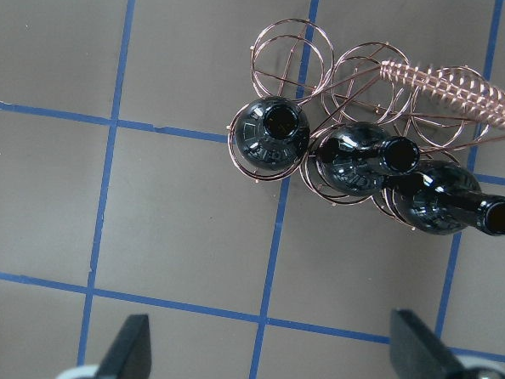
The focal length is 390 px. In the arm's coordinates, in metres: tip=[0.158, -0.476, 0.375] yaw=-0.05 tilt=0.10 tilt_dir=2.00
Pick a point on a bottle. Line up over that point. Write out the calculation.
Bottle: at (271, 127)
Spot straight below the gripper: (261, 217)
Gap right in the picture ≈ 0.007 m
Gap up in the picture ≈ 0.091 m
Picture right, in the arm's axes = (cos(yaw), sin(yaw)) = (cos(-0.05), sin(-0.05)) = (0.999, -0.050)
Picture up, in the arm's axes = (-sin(yaw), cos(yaw)) = (0.050, 0.999)
Move = gap right · picture right + gap up · picture up = 0.007 · (0.999, -0.050) + 0.091 · (0.050, 0.999) = (0.012, 0.091) m
Goal = tip + move = (0.158, -0.476) + (0.012, 0.091) = (0.170, -0.385) m
Distance to move = √(0.012² + 0.091²) = 0.092 m
Lined up before moving (within 0.02 m)? 0.092 ≥ 0.02, so no
